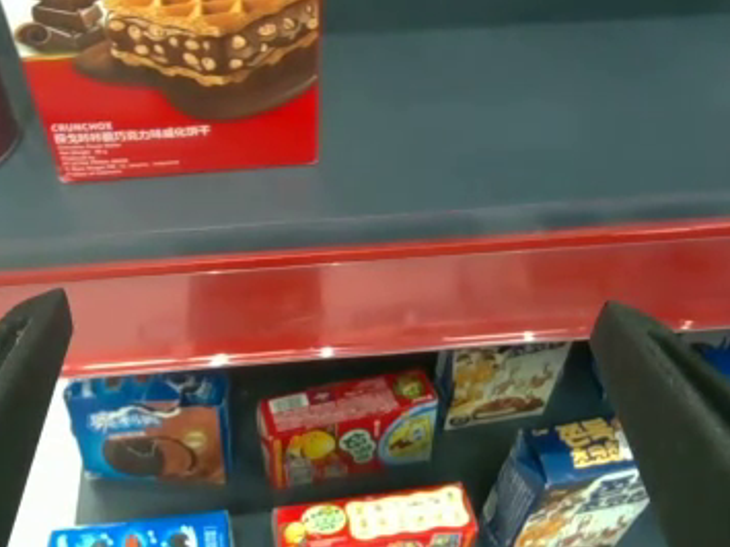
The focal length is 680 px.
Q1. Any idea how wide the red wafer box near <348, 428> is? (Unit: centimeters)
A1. ~6.8 centimeters

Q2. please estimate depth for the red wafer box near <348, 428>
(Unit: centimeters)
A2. ~46.5 centimeters

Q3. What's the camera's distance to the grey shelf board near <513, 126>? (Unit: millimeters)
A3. ~237 millimeters

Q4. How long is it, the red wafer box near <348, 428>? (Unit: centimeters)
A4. ~12.2 centimeters

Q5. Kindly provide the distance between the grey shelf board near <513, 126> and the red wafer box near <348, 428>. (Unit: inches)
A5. ~10.4 inches

